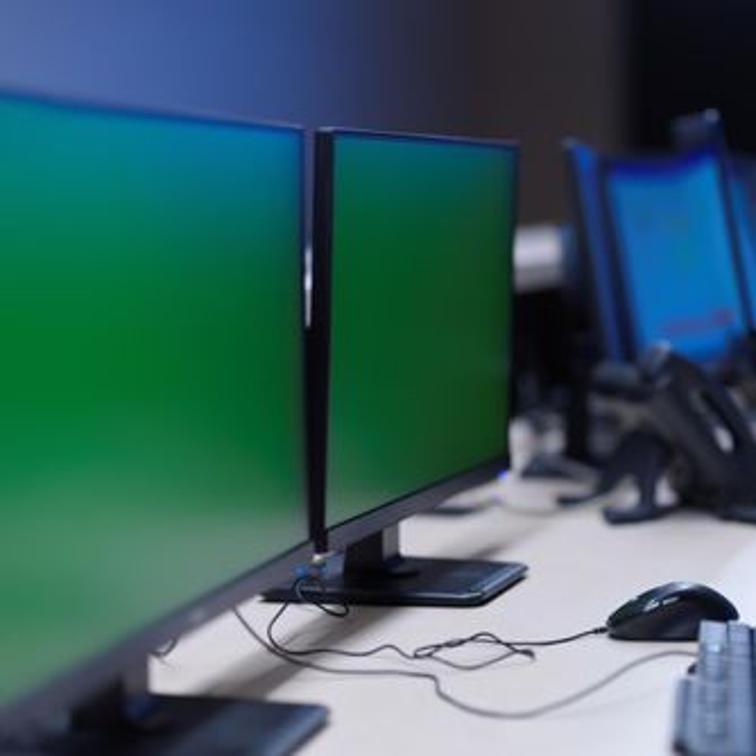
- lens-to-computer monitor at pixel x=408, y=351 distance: 213 cm
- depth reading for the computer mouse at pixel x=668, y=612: 199 cm
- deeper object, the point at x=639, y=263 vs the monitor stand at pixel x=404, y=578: the point at x=639, y=263
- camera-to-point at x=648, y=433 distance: 263 cm
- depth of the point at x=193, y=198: 174 cm
